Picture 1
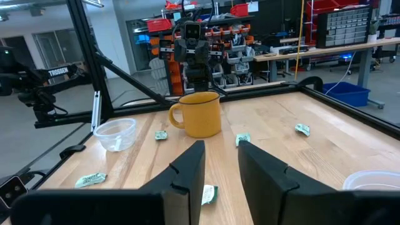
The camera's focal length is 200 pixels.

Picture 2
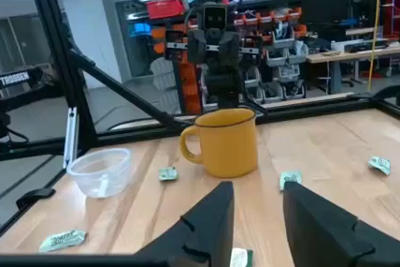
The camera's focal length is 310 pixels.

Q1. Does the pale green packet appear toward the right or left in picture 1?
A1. Left.

